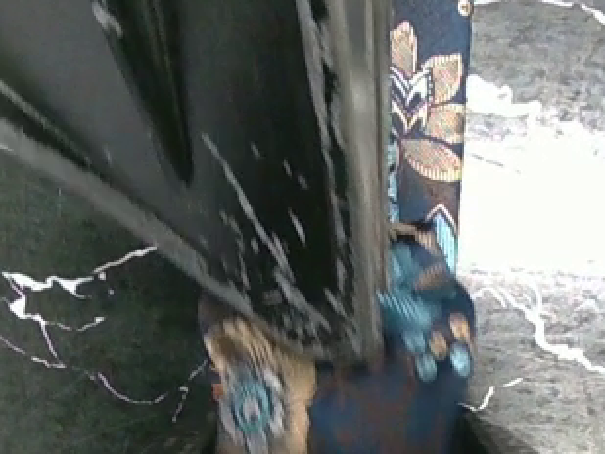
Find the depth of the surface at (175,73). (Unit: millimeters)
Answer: 87 mm.
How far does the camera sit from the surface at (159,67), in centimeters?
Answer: 8.7 cm or so.
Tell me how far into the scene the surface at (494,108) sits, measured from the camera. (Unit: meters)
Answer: Around 0.149 m.
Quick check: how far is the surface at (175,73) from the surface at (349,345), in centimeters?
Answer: Roughly 4.4 cm.
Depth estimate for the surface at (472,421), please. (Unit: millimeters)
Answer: I'd estimate 129 mm.
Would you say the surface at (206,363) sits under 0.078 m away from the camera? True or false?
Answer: false
